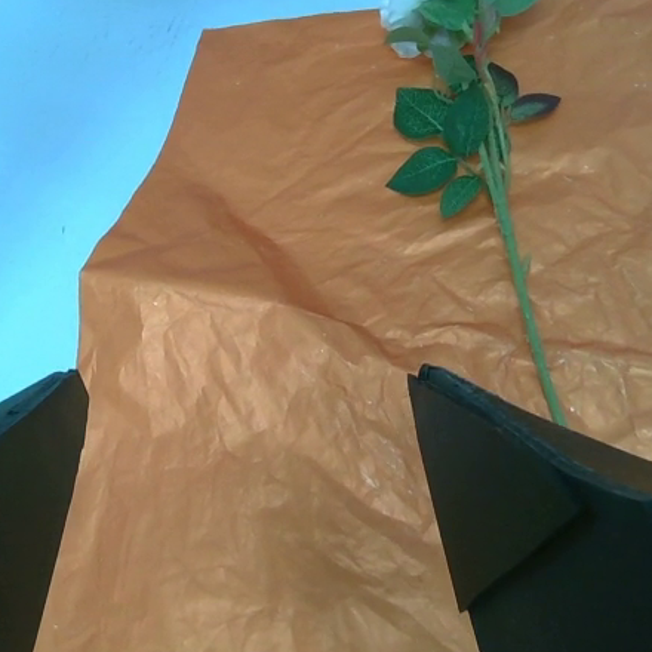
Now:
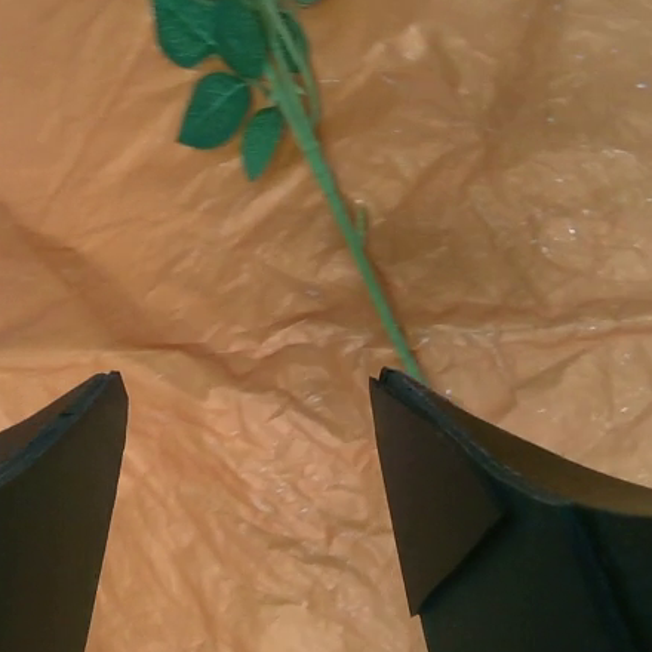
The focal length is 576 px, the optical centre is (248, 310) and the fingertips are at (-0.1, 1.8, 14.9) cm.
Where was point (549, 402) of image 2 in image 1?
out of view
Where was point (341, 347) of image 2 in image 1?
[486, 352]
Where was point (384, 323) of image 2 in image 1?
[530, 338]
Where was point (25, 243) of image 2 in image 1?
[233, 225]
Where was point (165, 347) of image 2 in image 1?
[332, 318]
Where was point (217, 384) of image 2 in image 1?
[371, 354]
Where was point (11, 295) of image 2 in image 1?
[211, 251]
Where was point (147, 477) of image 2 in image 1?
[264, 433]
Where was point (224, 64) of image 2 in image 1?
[443, 143]
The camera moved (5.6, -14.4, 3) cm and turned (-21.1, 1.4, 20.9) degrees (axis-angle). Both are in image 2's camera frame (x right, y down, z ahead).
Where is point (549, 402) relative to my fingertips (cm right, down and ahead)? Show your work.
Match in image 1: out of view, so can't triangulate
Depth by eye ~ 22.4 cm
Right of the camera ~ 11.9 cm
Down from the camera ~ 3.6 cm
From the fingertips = (right, down, depth) - fingertips = (11.9, 3.6, 22.4) - (-0.1, 1.8, 14.9) = (12.0, 1.8, 7.5) cm
Would the fingertips close on that exact spot? no
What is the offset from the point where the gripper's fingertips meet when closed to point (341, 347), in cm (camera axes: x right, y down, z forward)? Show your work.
Match in image 1: (486, 352)
Lens distortion: small
With the camera's turn undone = (486, 352) rotated by (21.1, -1.4, -20.9) degrees = (445, 47)
Disparity in y = 47 - 347 = -300 px
Pixels from centre = 47 - 310 = -263 px
Depth = (focal length * move down - pixels from centre * move ahead) / disparity = (576 * (-14.4) - (-263) * 3) / (-300) = (-8294.4 - (-789)) / (-300) = -7505.4 / (-300) = 25.0 cm
Right of the camera = (x - centre x) * depth / focal length = (341 - 248) * 25.0 / 576 = 4.0 cm
Down from the camera = (y - centre y) * depth / focal length = (347 - 310) * 25.0 / 576 = 1.6 cm
From the fingertips = (right, down, depth) - fingertips = (4.0, 1.6, 25.0) - (-0.1, 1.8, 14.9) = (4.1, -0.2, 10.1) cm
Would the fingertips close on that exact spot? no
